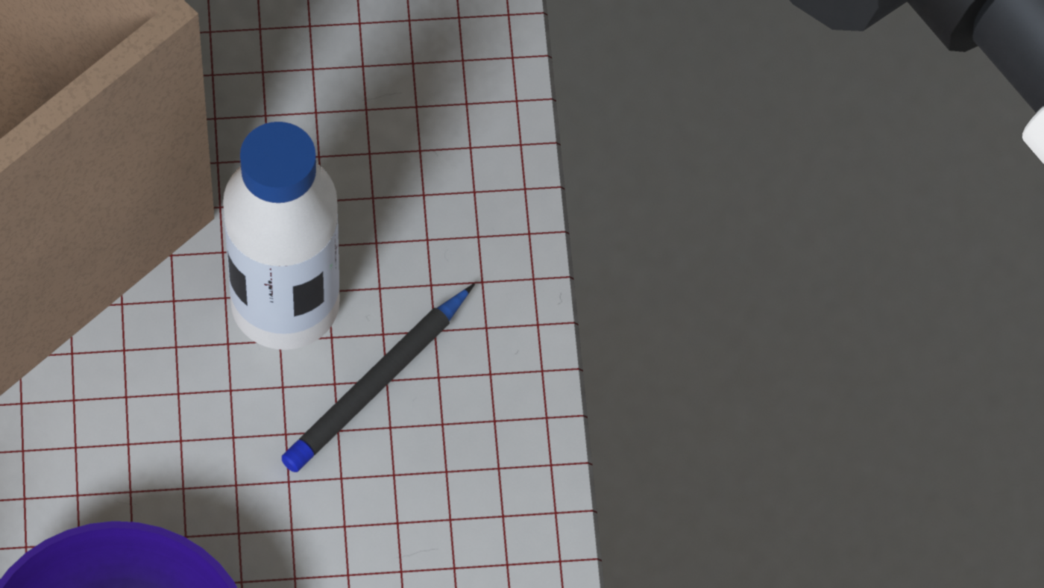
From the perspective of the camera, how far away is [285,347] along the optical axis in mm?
1787

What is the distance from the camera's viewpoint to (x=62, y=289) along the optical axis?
174.9 centimetres

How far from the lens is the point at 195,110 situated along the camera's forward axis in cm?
172.6

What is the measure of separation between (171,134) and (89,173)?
48 mm

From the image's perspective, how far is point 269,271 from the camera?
172.7 cm

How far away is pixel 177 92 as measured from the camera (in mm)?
1701

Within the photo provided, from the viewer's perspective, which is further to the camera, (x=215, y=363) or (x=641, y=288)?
(x=641, y=288)

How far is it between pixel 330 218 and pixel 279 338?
8.4 centimetres

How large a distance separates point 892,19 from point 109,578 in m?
1.231

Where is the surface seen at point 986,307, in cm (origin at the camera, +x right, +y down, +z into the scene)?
(30.0, 0.8, 274.5)

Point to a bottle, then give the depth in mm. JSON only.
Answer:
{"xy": [282, 239], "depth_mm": 1706}

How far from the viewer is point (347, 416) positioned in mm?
1767

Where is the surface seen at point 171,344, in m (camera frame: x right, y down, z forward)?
(-0.147, 0.021, 1.789)

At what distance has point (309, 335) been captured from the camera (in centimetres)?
178.3

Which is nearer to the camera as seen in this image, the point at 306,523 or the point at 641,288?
the point at 306,523

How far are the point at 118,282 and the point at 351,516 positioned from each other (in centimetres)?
14.2

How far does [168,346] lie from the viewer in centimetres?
178.8

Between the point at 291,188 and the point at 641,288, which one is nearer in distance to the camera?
the point at 291,188
